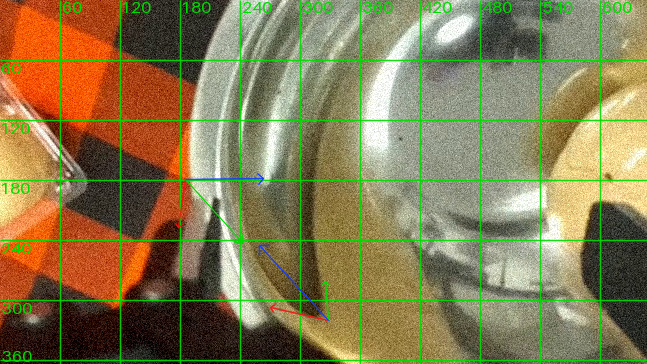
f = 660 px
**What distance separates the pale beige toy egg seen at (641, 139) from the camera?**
approximately 23.1 centimeters

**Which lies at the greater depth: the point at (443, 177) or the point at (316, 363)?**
the point at (443, 177)

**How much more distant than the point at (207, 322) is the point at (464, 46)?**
approximately 13.8 centimeters

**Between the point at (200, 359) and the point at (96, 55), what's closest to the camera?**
the point at (200, 359)

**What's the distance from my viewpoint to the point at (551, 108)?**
approximately 25.1 centimeters

